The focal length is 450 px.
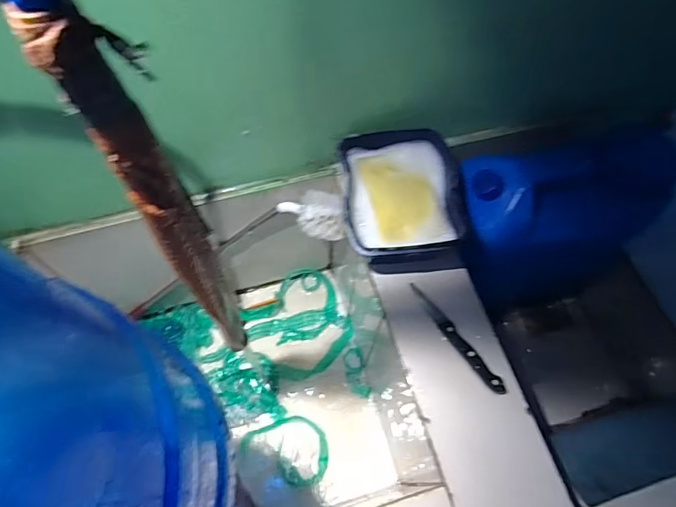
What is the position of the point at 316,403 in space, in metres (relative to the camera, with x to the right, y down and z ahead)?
(-0.044, 0.308, 0.942)

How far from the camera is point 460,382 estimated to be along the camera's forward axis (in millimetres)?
600

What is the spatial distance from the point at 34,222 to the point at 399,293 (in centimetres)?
56.0

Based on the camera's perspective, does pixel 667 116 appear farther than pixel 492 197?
Yes

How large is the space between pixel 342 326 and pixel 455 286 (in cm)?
40.1

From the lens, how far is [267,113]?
2.181 ft

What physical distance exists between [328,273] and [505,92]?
562 millimetres

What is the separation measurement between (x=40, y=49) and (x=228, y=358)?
0.843 meters

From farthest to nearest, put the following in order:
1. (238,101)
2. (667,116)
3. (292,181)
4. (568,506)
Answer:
1. (667,116)
2. (292,181)
3. (238,101)
4. (568,506)

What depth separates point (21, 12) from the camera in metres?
0.185

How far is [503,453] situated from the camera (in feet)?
1.878

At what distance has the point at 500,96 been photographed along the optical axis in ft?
3.313

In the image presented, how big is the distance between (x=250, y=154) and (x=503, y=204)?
0.379 meters

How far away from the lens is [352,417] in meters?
0.926

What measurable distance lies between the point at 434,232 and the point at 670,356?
59.3cm

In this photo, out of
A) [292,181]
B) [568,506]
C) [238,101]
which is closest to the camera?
[568,506]

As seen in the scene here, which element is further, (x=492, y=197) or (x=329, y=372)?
(x=329, y=372)

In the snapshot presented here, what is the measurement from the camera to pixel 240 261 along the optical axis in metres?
0.988

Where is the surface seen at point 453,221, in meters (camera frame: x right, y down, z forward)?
(0.160, -0.045, 0.635)

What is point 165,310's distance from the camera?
983mm

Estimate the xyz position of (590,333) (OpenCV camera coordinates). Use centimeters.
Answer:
(56.9, 18.1, 104.5)

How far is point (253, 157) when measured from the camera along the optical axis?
2.242 feet

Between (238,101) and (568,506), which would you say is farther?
(238,101)
